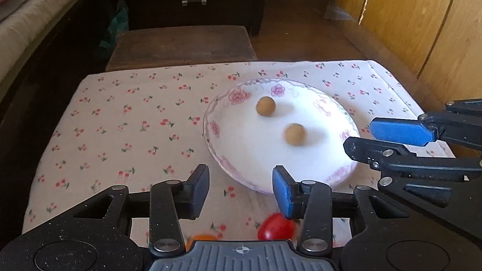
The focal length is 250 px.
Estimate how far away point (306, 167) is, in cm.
27.5
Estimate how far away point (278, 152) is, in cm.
29.0
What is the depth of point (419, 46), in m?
0.703
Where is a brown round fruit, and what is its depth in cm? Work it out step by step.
Location: (294, 133)
Endpoints: (284, 134), (306, 134)
Apparent span = 306 - 284 = 22 px
True span ~ 2.6 cm
Distance = focal length * true span / apparent span = 250 * 2.6 / 22 = 29.5 cm
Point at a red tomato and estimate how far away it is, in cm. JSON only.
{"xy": [275, 227], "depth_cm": 20.2}
